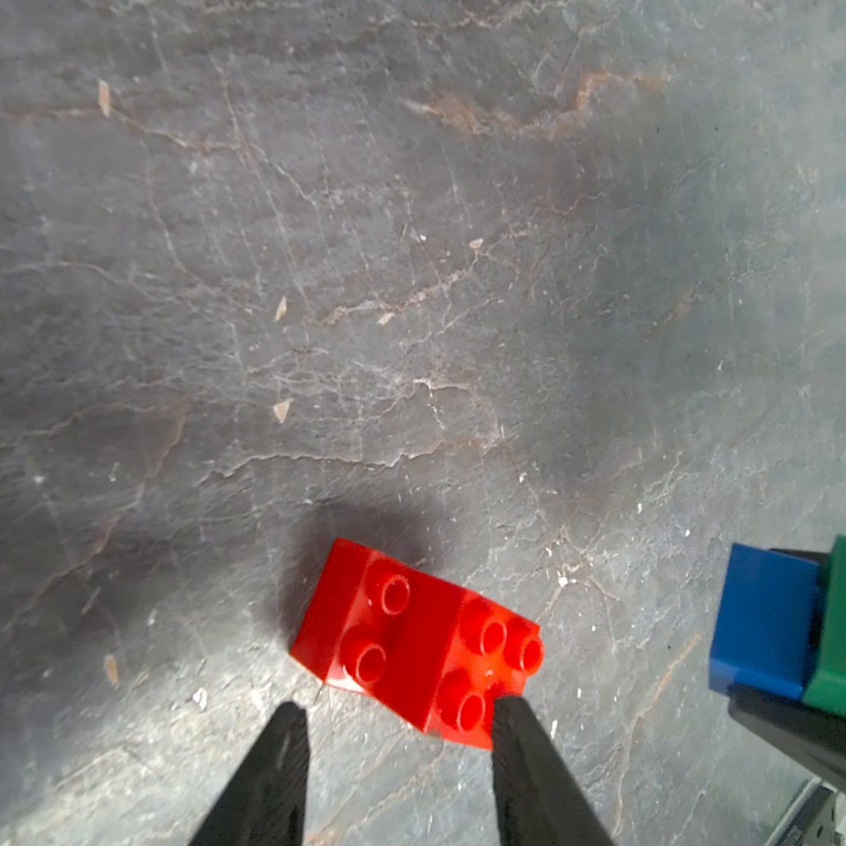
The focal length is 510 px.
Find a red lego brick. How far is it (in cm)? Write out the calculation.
Location: (403, 637)
Opposite edges: (386, 705), (448, 583)
Apparent size = sqrt((448 - 386)^2 + (705 - 583)^2) = 137 px
Actual size ≈ 3.2 cm
Depth = focal length * actual size / apparent size = 510 * 3.2 / 137 = 11.9 cm
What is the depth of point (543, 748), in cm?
8.0
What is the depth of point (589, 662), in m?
0.222
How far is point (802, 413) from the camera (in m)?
0.391
